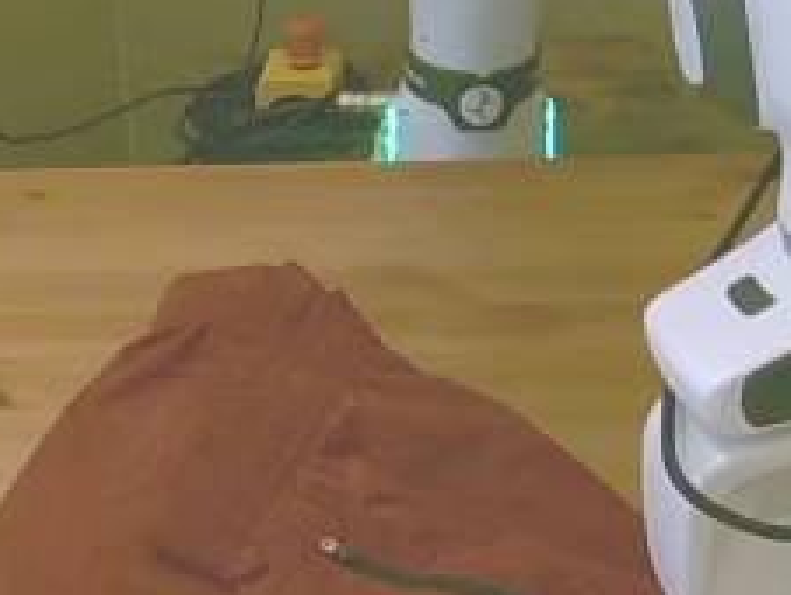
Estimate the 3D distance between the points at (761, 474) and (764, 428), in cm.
2.5
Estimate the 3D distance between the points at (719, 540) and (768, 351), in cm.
7.2
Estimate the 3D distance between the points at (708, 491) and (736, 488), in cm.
1.2
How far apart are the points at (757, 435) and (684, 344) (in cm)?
3.4
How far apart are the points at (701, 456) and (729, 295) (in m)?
0.051
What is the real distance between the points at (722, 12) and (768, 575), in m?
0.178
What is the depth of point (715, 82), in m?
0.435
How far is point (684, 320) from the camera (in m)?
0.427
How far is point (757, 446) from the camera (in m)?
0.408
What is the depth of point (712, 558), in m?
0.432
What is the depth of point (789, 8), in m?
0.373
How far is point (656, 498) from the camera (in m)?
0.438
